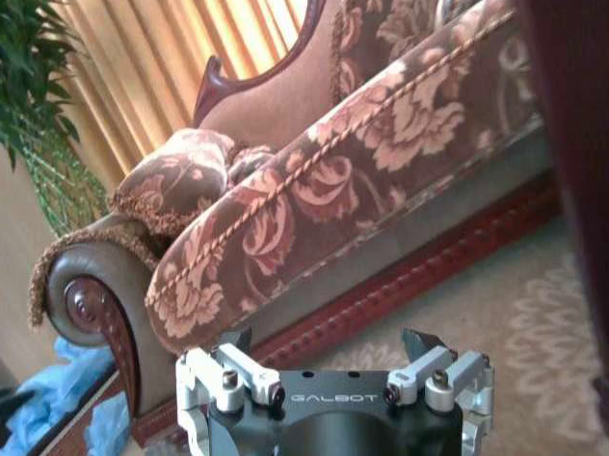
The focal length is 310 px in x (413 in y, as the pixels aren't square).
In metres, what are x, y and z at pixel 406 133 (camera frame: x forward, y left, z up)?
(0.634, -0.206, 0.144)

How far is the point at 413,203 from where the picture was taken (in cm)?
65.1

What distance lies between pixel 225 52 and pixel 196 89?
30.5 cm

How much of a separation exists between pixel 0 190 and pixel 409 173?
8.896 feet

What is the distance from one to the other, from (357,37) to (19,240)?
2.422 metres

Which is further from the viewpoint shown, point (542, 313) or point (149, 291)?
point (149, 291)

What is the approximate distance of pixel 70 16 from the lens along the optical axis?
7.160 ft

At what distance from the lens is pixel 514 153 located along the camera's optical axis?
0.695m

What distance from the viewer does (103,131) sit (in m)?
2.381

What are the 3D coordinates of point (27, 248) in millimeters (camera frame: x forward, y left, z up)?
(2160, 1911, -107)

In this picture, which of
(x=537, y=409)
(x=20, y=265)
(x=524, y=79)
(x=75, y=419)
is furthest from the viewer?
(x=20, y=265)

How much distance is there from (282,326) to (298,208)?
0.965ft

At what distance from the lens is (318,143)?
688mm

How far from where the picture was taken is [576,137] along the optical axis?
1.107 feet

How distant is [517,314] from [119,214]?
107.8cm

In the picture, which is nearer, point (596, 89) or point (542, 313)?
point (596, 89)

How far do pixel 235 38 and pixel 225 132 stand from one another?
875 millimetres

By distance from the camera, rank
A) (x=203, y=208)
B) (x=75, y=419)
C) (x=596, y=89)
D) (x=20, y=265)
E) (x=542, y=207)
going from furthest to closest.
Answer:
(x=20, y=265) > (x=75, y=419) > (x=203, y=208) > (x=542, y=207) > (x=596, y=89)

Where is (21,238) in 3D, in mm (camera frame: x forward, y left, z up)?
(2151, 1941, -52)

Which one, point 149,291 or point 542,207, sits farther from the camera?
point 149,291

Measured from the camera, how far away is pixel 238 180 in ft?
3.969

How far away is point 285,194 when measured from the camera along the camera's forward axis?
2.290ft

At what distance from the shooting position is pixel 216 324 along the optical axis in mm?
774
